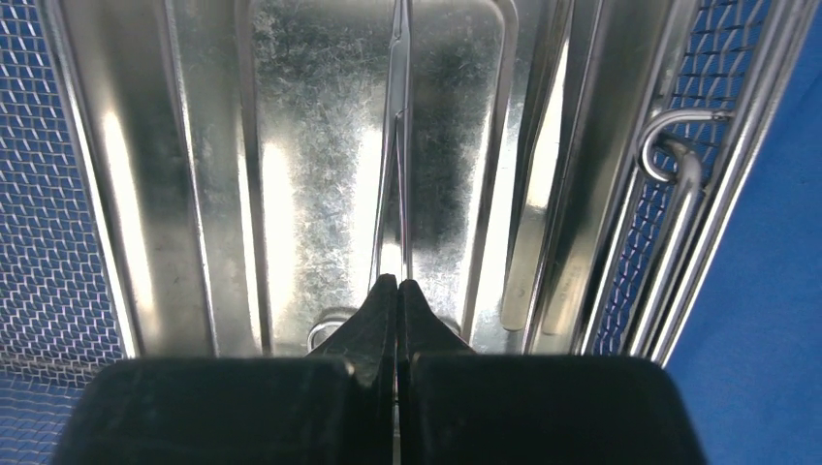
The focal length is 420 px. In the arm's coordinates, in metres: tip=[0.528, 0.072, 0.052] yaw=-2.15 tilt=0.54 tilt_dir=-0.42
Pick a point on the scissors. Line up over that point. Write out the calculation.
Scissors: at (397, 89)
Spot straight below the gripper: (403, 262)
Gap right in the image ≈ -0.002 m
Gap up in the image ≈ 0.067 m
Image right, in the arm's axes = (cos(yaw), sin(yaw)) = (cos(-2.15), sin(-2.15)) = (-0.547, -0.837)
Image up, in the arm's axes = (-sin(yaw), cos(yaw)) = (0.837, -0.547)
Move = gap right × image right + gap up × image up = -0.002 × (-0.547, -0.837) + 0.067 × (0.837, -0.547) = (0.057, -0.035) m
New position = tip + move = (0.528, 0.072) + (0.057, -0.035) = (0.585, 0.037) m
Length of the move = √(0.057² + (-0.035)²) = 0.067 m
Lined up before moving (within 0.02 m)? 0.067 ≥ 0.02, so no
